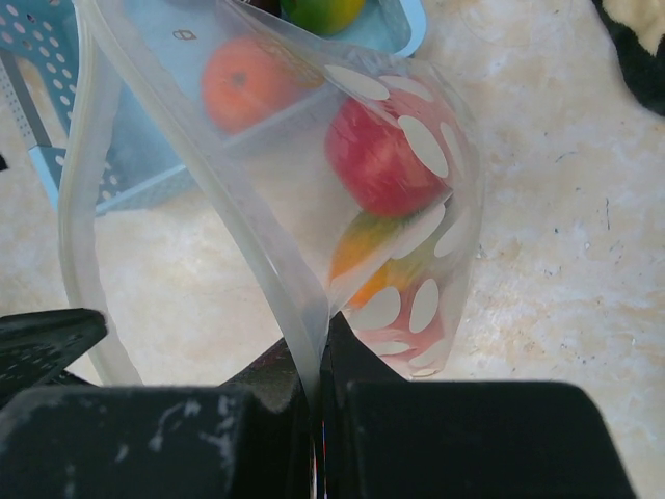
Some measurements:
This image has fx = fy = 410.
Seen from the camera, the spot at pixel 596,194 lies at a depth of 0.313 m.
Measured from the camera, the farther of the spot at pixel 135,279 and the spot at pixel 552,231 is the spot at pixel 135,279.
The photo places the spot at pixel 530,38 at a depth of 0.311 m.
Between the spot at pixel 14,359 and the spot at pixel 503,72, the one that lies farther from the camera is the spot at pixel 503,72.
In camera coordinates, the spot at pixel 130,117 has a depth of 0.372 m.
The spot at pixel 130,117 lies at a distance from the spot at pixel 503,72 of about 0.326 m.
